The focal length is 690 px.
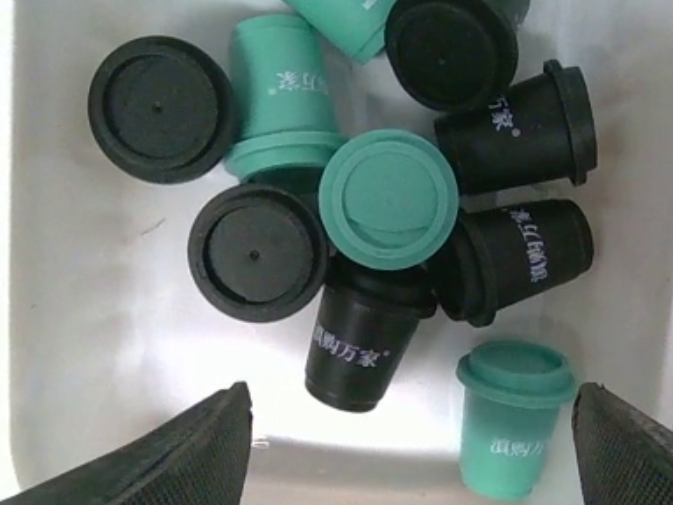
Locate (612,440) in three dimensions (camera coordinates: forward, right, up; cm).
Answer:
(11.4, 4.9, -3.3)

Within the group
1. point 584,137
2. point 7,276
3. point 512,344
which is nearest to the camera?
point 7,276

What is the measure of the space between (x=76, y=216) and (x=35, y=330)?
0.03 metres

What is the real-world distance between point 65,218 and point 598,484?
0.477 feet

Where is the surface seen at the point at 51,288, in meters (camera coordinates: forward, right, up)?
(0.183, -0.071, -0.010)

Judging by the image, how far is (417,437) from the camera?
22.6 cm

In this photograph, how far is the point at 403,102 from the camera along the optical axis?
0.21m

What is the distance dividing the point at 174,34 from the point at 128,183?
0.05 meters

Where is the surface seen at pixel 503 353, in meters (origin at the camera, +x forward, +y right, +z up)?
(0.207, 0.052, -0.031)

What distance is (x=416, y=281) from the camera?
0.626 ft

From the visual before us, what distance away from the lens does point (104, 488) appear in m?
0.09

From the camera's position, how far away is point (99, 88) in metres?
0.18

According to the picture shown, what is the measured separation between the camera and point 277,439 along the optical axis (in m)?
0.23

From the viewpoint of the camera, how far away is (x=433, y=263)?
19.7cm

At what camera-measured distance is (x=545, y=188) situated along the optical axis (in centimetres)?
21.8

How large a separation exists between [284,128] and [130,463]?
0.361 feet

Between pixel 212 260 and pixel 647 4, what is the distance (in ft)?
0.45

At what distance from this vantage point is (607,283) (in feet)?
0.63

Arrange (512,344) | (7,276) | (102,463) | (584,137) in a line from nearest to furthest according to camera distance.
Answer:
(102,463) < (7,276) < (584,137) < (512,344)

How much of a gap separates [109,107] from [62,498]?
119 mm

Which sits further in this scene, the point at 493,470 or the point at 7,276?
the point at 493,470

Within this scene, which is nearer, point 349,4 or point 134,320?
point 349,4

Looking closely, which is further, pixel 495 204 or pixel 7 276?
pixel 495 204
